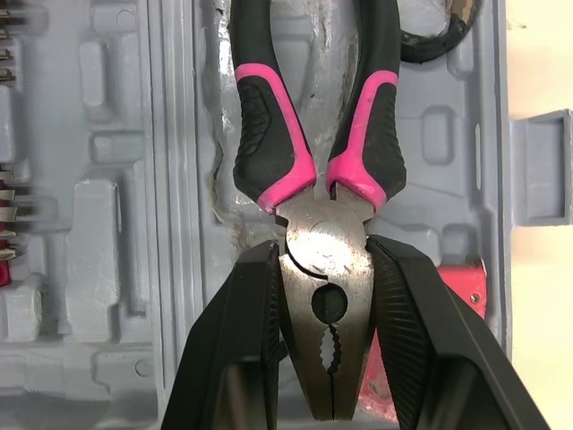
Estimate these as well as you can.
If you stretched a string from pixel (177,298) straight to pixel (65,47), how long would it be? Give it in metres. Answer: 0.111 metres
From where this photo was taken, how far away is pixel (85,286)? Give it in metres. Answer: 0.133 metres
Pixel (326,132) and pixel (360,296): distance? Give it in metres. Answer: 0.080 metres
How far does pixel (105,287) lie from the point of view of this shot? Give it in metres. Answer: 0.133 metres
I'd like the distance from the camera to pixel (326,132). Give it in metres. Answer: 0.144 metres
Which has the larger distance to the camera, pixel (360,296) or pixel (177,298)? Answer: Pixel (177,298)
At what distance from the camera does pixel (65,47) appear? Give it in metres. Answer: 0.141 metres
the depth at pixel (105,106)? Give it in metres. Answer: 0.139 metres
